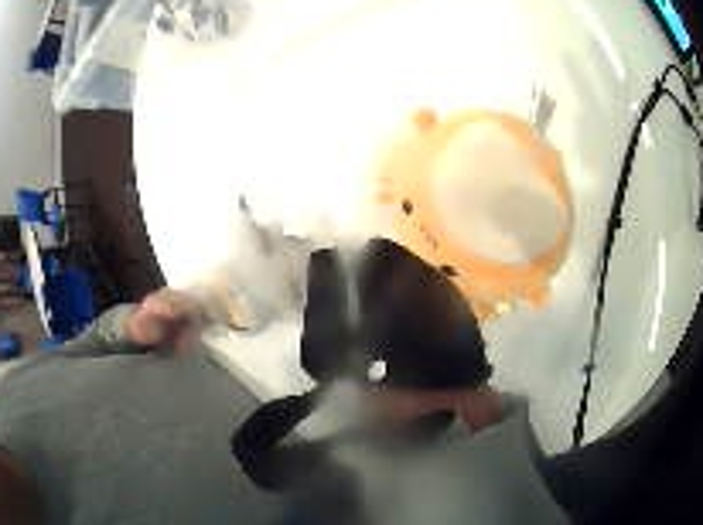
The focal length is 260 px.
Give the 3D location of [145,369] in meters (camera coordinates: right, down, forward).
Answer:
(-0.280, 0.181, 0.310)

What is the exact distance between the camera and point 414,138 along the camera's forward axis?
0.211m

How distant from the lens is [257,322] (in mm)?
250

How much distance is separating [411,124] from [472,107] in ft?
0.178

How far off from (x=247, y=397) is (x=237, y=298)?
0.189 m

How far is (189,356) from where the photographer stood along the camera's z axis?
366mm

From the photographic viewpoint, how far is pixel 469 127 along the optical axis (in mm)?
195

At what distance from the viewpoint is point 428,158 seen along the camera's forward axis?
0.213m

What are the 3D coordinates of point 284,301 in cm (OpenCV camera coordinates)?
(-5.8, 3.7, 24.0)

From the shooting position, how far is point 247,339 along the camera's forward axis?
335 mm

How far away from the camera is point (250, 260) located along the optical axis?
0.226 meters

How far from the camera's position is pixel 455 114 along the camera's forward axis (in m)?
0.194

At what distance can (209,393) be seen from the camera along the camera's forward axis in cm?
32.4

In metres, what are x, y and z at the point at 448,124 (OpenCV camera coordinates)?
(0.085, -0.106, 0.198)
